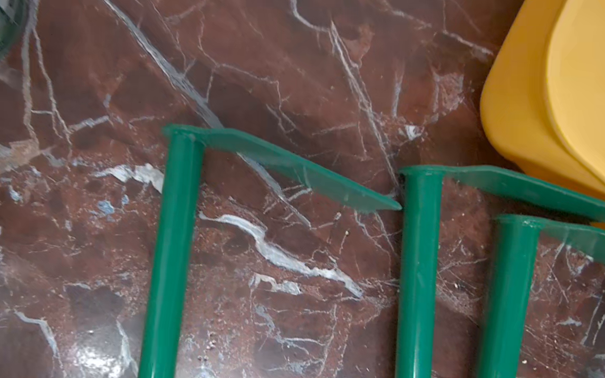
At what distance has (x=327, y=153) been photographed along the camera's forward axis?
259 millimetres

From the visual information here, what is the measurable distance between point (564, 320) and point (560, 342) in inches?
0.64

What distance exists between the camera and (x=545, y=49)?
227 millimetres

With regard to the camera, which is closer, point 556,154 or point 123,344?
point 123,344

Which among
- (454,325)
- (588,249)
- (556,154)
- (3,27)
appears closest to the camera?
(3,27)

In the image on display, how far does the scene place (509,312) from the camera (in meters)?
0.265

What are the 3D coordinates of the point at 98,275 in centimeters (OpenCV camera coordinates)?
(-13.2, 5.2, 20.6)

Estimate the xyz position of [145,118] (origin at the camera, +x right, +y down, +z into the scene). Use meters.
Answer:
(-0.103, -0.043, 0.223)

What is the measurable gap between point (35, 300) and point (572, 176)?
34.1cm

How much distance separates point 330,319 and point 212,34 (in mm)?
200

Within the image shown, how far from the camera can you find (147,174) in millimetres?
221

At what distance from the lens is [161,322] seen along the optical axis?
19.8cm

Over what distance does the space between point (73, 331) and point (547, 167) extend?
1.047 feet

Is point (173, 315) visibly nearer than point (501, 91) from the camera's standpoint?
Yes

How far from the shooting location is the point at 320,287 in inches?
9.91

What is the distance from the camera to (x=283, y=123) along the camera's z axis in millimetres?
251

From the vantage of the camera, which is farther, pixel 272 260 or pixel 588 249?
pixel 588 249

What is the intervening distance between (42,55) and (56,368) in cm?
18.8

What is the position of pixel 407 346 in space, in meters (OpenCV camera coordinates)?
(0.068, 0.099, 0.246)

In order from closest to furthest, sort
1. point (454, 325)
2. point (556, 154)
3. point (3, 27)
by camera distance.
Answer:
point (3, 27) → point (556, 154) → point (454, 325)

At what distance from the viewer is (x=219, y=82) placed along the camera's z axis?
23.9cm

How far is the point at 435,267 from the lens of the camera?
252mm

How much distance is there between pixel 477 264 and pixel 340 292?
0.109 meters
